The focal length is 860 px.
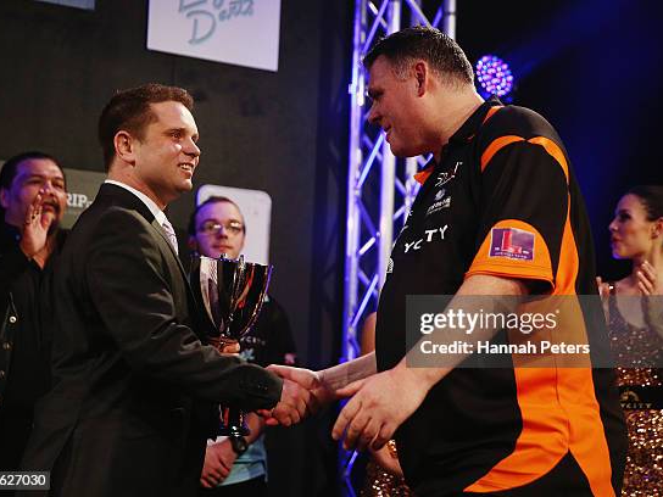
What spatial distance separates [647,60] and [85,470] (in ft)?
14.8

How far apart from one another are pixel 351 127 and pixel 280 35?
785mm

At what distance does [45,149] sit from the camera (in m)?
4.83

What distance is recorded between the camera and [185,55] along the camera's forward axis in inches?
203

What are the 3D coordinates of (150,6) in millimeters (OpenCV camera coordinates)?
(-1072, -1432, 5080)

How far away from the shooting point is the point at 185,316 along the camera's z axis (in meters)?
2.68

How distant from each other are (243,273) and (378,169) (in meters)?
3.11

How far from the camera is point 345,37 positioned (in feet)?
18.6

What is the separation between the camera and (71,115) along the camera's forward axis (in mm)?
4900

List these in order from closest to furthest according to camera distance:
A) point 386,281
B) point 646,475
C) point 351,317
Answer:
point 386,281 → point 646,475 → point 351,317

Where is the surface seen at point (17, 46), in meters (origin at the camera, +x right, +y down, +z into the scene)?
(-1.75, -1.13, 4.80)

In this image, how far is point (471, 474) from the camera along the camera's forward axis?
5.86 feet

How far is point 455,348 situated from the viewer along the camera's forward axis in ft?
5.64

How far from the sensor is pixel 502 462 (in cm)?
176

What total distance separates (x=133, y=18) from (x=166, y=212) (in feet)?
3.83

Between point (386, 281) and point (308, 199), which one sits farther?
point (308, 199)

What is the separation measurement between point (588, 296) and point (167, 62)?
12.4 feet

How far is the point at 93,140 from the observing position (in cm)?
493

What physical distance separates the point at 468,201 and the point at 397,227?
361 cm

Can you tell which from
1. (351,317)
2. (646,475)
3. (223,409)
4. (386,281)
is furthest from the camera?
(351,317)

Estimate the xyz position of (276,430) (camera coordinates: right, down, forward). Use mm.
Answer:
(-342, 1123, 5280)

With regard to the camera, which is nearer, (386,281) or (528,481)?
(528,481)

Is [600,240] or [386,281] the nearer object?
[386,281]
